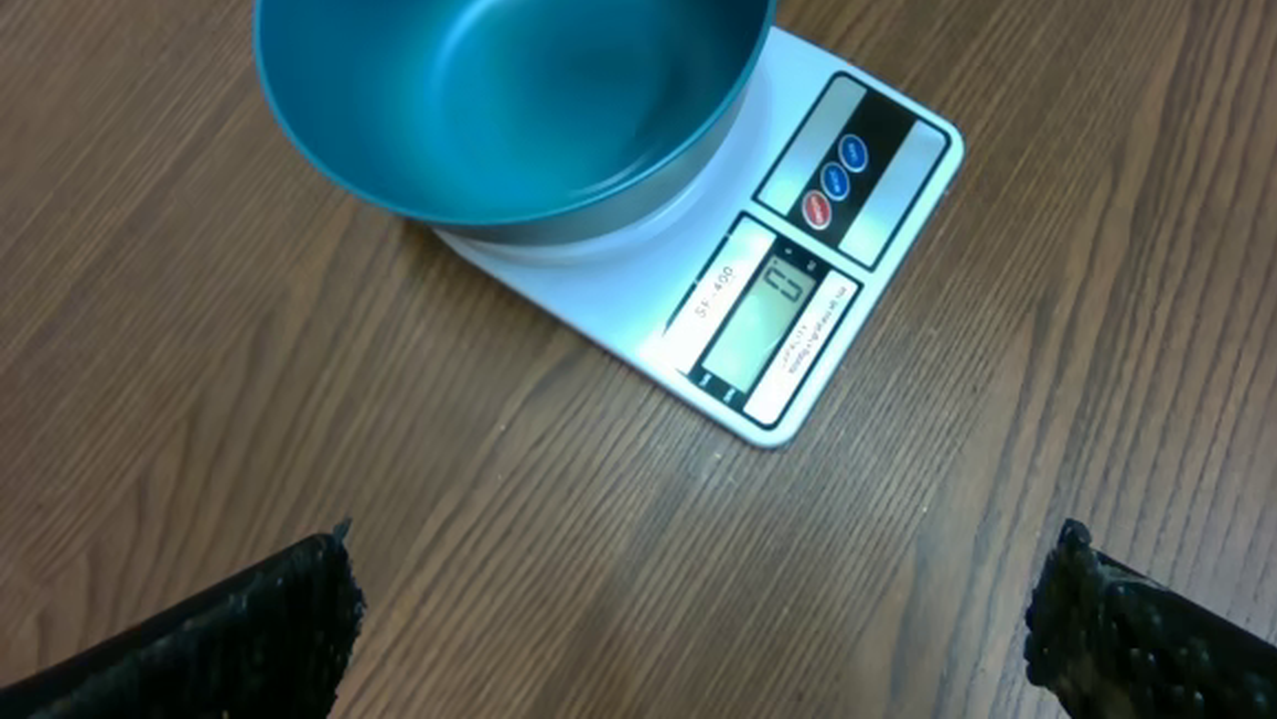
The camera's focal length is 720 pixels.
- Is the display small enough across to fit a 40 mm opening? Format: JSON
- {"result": true}
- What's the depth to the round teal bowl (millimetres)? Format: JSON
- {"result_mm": 289}
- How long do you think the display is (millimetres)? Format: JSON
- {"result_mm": 51}
